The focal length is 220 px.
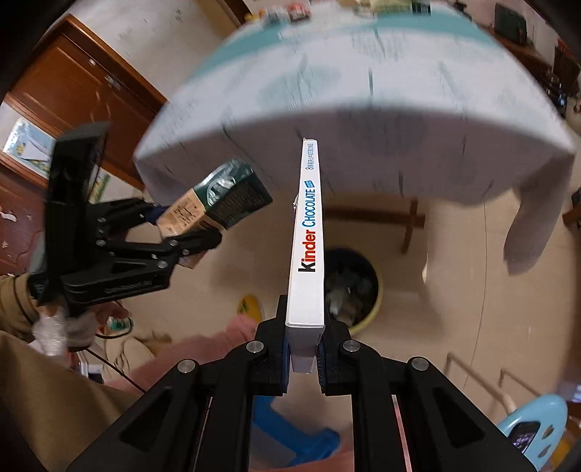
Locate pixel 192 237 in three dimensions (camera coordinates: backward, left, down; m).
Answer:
(-0.169, 0.089, -0.007)

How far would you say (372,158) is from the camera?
21.7 cm

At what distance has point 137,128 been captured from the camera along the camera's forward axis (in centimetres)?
155.9

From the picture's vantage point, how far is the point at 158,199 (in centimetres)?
40.1

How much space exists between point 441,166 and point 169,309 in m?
1.31

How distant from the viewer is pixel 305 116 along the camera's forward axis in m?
0.18

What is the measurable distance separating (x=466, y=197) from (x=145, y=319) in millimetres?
1572

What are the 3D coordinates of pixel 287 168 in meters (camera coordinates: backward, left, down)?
(-0.272, 0.017, -0.099)

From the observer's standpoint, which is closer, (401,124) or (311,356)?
(311,356)

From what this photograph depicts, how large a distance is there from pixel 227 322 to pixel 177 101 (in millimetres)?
867

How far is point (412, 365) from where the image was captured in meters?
0.07

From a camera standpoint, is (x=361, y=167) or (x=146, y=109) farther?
(x=146, y=109)

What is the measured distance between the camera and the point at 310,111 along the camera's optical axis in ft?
0.59

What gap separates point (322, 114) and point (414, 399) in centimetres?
21.2

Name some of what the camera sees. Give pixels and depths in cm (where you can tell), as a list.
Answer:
- round bin (363, 283)
- flat white Kinder box (307, 240): 9.5 cm
- tabletop (363, 73): 16.9 cm

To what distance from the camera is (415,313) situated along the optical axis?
0.64m

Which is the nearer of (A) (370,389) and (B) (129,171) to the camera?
(A) (370,389)

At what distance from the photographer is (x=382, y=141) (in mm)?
187
